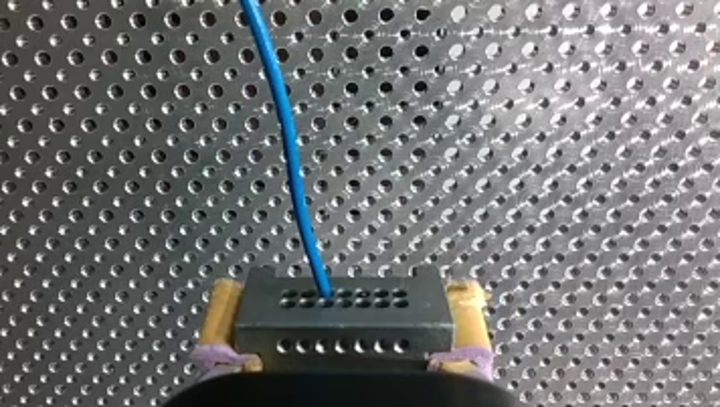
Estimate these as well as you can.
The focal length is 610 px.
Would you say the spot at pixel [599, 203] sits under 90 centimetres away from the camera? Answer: Yes
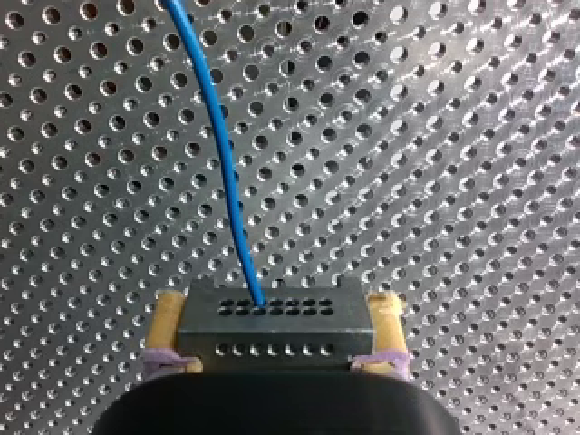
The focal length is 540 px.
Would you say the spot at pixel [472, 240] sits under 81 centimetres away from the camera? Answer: Yes
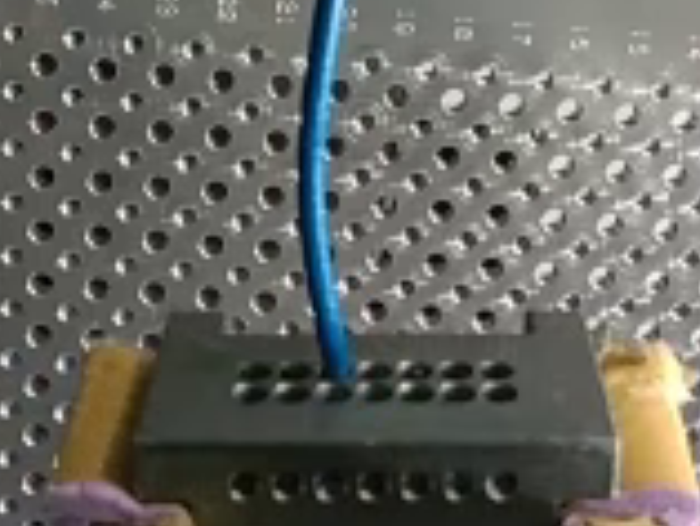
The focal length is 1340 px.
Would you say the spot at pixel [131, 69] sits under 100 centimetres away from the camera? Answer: Yes
